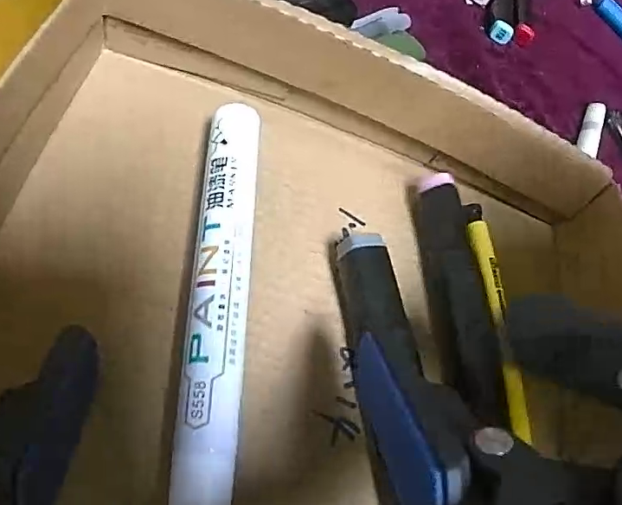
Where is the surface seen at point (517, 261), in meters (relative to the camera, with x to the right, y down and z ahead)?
(0.079, 0.005, 0.193)

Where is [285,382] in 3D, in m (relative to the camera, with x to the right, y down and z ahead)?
(-0.006, 0.035, 0.140)

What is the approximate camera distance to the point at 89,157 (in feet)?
0.47

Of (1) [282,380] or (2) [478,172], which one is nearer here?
(1) [282,380]

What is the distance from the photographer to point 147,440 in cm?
12.0

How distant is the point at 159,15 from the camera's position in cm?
14.8

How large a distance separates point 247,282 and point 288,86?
68mm

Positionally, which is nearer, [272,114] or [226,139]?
[226,139]

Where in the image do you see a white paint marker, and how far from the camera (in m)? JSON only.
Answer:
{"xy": [211, 333], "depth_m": 0.127}

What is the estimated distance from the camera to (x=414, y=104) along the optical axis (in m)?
0.17

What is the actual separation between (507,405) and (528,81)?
8.13 inches

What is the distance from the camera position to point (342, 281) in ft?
0.51

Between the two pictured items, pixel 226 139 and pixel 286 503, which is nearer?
pixel 286 503

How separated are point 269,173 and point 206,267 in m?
0.04

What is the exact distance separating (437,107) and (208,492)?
13.2 cm

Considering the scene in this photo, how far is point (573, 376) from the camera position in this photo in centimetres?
9.1

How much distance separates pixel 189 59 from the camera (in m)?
0.16

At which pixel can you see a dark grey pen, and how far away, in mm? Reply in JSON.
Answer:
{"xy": [375, 297], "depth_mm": 147}

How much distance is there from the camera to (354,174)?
0.18 meters

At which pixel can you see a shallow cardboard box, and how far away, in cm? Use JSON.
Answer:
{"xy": [301, 20], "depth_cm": 14.8}

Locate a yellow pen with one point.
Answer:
(496, 307)
